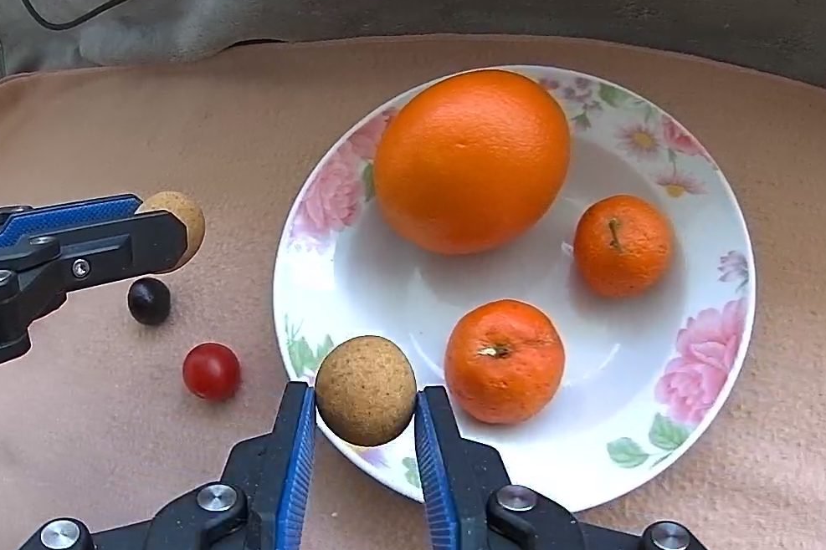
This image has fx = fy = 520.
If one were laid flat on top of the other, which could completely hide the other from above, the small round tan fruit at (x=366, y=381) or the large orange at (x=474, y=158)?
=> the large orange
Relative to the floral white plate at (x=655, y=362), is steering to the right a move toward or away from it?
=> toward
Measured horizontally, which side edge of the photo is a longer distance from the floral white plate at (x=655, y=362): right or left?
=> left
